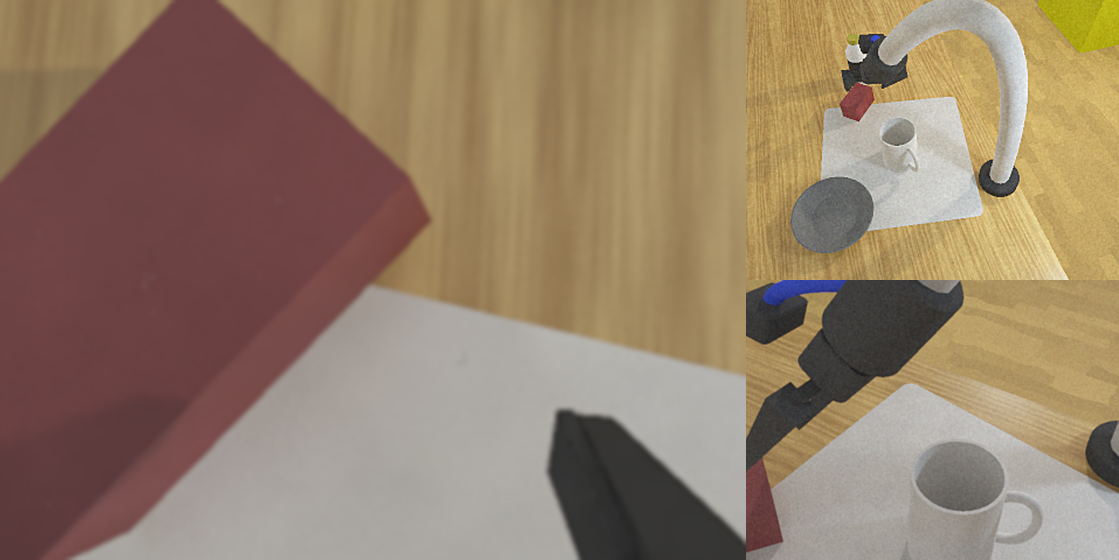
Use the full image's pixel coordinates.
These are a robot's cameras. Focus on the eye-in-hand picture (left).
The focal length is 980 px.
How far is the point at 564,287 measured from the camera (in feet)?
0.61

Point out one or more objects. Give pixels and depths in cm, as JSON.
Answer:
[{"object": "block", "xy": [130, 289], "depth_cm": 14.4}]

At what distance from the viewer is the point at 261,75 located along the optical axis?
14.4 cm

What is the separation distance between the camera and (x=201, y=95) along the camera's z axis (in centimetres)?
14.5

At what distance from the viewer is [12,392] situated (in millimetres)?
145

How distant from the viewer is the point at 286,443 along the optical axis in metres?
0.19
